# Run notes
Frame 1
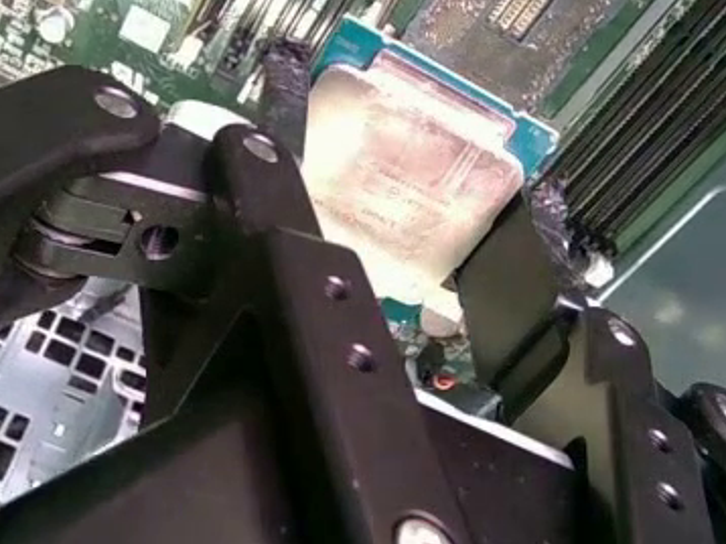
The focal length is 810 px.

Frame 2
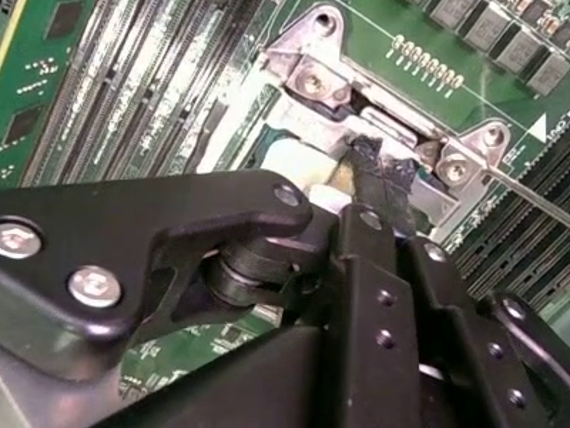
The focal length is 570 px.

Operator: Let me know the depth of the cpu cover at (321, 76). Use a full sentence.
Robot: Along the camera's viewing axis, the cpu cover at (321, 76) is 5.6 in out.
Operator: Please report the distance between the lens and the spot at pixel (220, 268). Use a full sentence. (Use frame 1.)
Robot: Seen from the camera, the spot at pixel (220, 268) lies at a depth of 3.8 in.
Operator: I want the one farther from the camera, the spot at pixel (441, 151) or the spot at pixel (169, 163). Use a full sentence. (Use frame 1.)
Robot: Depth comparison of the spot at pixel (441, 151) and the spot at pixel (169, 163): the farther is the spot at pixel (441, 151).
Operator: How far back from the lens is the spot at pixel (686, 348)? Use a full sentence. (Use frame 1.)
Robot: The spot at pixel (686, 348) is at a depth of 10.0 in.
